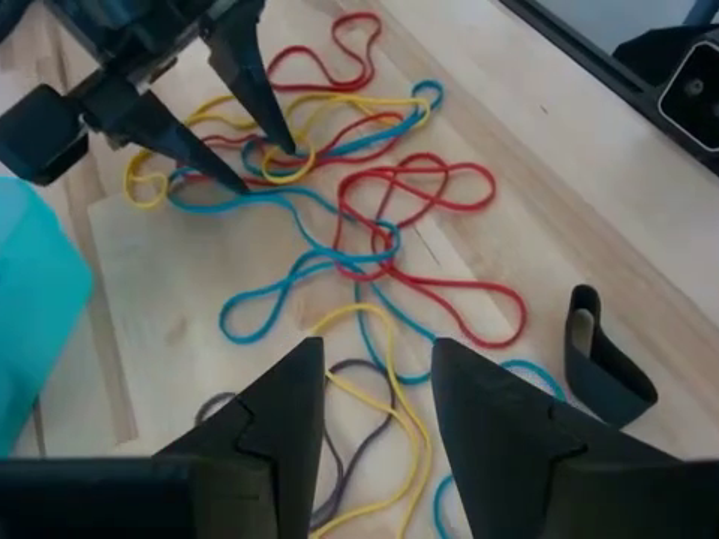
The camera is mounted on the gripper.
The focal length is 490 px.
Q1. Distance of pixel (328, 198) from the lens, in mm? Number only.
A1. 276

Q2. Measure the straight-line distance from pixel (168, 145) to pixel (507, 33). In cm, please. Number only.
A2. 24.0

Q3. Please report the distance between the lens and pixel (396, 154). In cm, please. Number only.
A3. 28.8

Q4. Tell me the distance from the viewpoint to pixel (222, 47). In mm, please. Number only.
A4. 247

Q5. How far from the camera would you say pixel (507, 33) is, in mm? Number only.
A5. 337

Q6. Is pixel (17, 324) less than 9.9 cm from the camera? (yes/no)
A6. no

